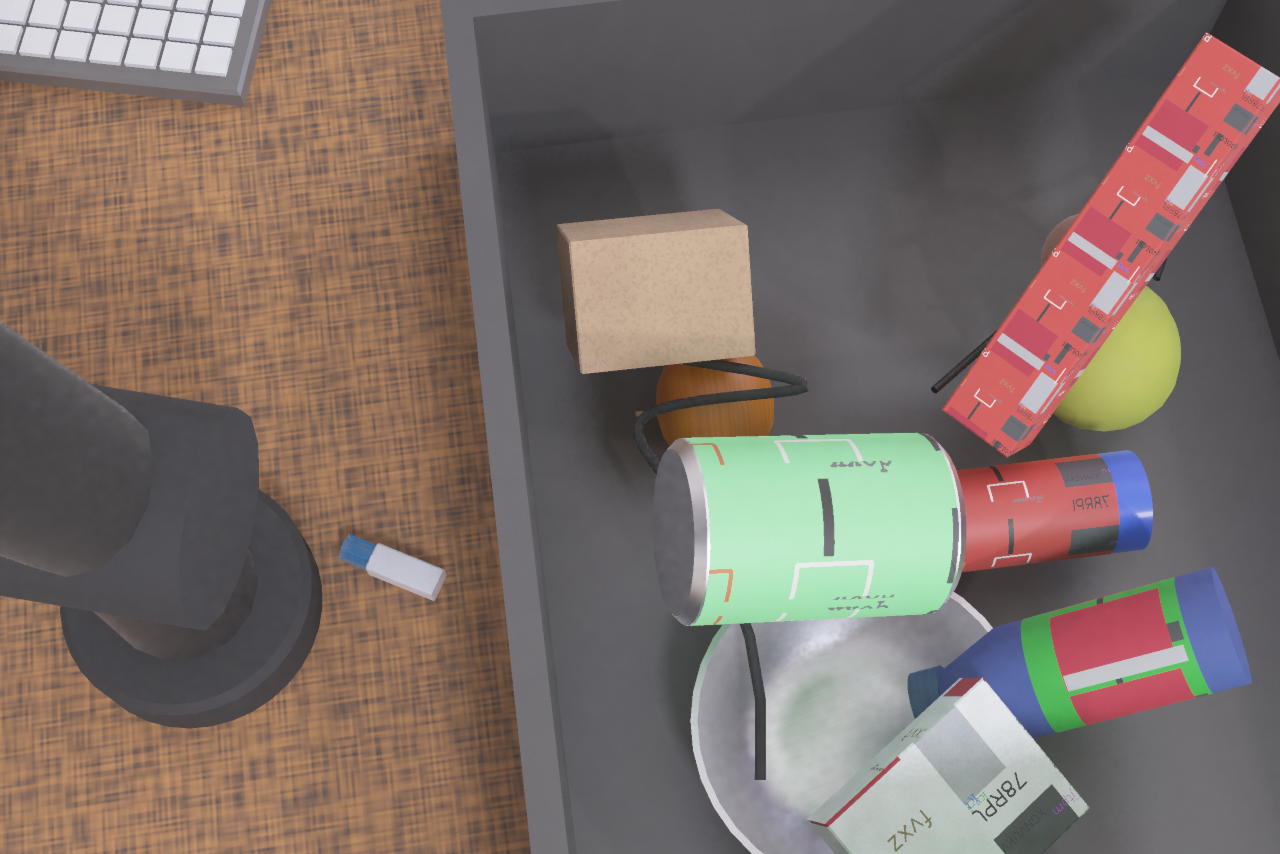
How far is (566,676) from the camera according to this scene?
766 mm

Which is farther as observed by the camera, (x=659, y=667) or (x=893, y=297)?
(x=893, y=297)

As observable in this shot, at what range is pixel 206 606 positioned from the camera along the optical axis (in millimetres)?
636

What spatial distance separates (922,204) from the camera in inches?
33.78

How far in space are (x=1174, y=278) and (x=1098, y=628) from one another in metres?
0.247

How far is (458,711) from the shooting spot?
763mm

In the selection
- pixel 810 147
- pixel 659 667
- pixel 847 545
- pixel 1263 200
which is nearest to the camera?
pixel 847 545

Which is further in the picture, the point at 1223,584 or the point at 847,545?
the point at 1223,584

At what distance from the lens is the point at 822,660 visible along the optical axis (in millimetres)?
764

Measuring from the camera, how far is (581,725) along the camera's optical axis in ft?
2.485

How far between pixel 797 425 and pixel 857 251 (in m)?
0.101

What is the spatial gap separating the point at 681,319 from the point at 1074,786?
0.895ft

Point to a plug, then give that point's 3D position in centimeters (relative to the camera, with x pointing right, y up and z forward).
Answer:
(393,566), at (-11.5, -6.5, 77.8)

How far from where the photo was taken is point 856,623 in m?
0.762

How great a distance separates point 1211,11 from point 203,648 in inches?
22.79

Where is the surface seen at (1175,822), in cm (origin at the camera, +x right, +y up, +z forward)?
(23.7, -17.5, 73.9)

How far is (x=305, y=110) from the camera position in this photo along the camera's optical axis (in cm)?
88.6

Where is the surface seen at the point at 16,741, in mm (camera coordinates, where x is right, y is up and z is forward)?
(-284, -143, 759)
